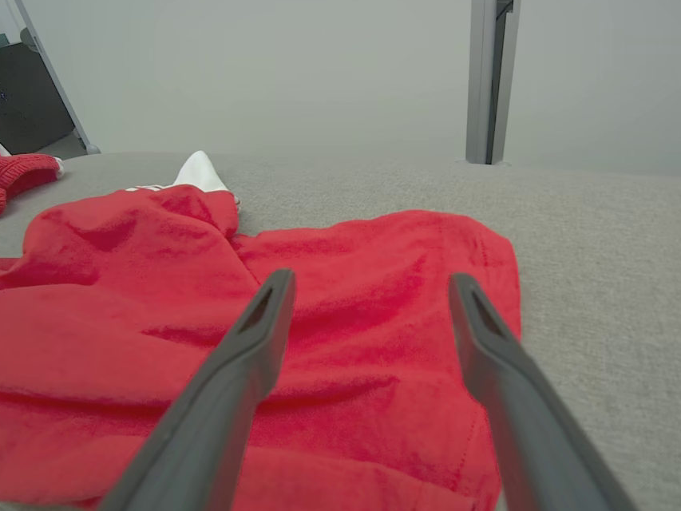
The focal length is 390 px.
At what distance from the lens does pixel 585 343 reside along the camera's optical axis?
181 mm

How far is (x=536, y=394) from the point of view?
0.068 metres

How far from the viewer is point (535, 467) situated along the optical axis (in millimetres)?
58

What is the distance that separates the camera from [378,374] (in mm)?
170

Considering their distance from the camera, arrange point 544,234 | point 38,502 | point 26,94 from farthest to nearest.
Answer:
point 26,94 > point 544,234 > point 38,502

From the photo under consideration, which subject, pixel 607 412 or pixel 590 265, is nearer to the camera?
pixel 607 412

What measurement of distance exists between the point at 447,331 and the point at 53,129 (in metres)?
2.389

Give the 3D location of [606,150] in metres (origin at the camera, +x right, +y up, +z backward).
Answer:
(0.407, 0.162, -0.561)

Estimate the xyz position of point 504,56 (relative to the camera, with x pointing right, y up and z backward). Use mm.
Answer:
(240, 295, -555)

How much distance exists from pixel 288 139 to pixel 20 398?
68.2 centimetres

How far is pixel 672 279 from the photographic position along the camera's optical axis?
20.7 centimetres

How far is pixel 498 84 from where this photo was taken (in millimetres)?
587

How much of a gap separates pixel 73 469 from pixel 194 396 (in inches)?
5.20

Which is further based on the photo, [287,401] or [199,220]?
[199,220]

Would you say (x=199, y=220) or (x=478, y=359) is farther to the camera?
(x=199, y=220)

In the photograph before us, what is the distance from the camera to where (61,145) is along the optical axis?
1933 mm

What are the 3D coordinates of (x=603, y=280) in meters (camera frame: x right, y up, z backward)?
(0.153, -0.014, -0.212)

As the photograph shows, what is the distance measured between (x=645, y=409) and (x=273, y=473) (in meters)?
0.154

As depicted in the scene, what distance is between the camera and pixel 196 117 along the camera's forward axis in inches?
34.10

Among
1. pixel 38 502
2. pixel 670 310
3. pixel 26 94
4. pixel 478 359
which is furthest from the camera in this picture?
pixel 26 94

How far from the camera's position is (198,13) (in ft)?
2.366

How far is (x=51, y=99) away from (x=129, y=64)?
1464 millimetres

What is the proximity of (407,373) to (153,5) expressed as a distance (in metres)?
0.865
